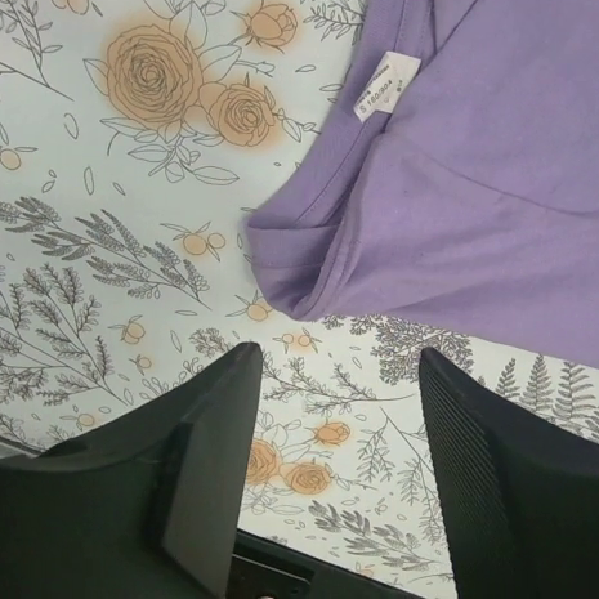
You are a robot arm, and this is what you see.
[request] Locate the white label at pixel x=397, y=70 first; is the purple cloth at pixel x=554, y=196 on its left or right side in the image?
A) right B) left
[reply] A
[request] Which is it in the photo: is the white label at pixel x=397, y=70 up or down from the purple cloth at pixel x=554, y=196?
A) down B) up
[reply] B
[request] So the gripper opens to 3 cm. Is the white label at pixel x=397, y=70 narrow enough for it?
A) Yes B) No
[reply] A
